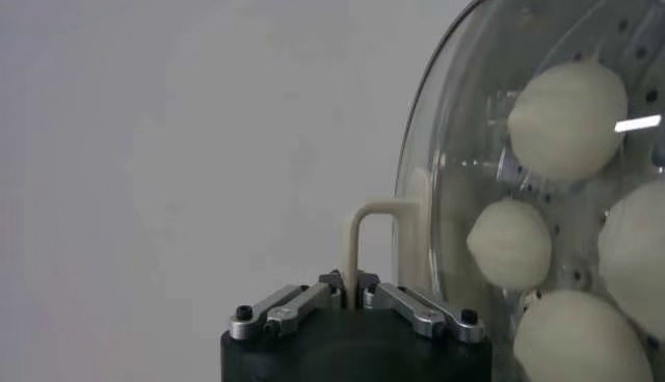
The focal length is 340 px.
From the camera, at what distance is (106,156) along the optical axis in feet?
1.599

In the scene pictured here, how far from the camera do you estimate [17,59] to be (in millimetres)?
479

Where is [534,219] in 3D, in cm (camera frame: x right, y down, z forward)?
(15.3, 2.1, 25.9)

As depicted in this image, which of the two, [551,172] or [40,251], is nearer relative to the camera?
[551,172]

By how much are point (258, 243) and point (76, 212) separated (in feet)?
0.867

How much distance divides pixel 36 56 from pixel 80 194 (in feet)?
0.665

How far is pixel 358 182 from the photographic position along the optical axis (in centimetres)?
51.3

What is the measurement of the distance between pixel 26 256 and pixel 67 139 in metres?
0.177

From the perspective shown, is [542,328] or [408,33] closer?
[542,328]

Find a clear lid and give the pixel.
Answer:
(468, 156)

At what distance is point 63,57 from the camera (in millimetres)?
479

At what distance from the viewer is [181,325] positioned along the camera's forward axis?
0.497 metres

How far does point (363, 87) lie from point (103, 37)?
0.378m

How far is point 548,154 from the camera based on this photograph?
0.224m

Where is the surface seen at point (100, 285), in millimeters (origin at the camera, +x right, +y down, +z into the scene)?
(-340, 136, 491)

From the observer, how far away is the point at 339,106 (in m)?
0.511

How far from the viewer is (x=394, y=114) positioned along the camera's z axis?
0.513 m
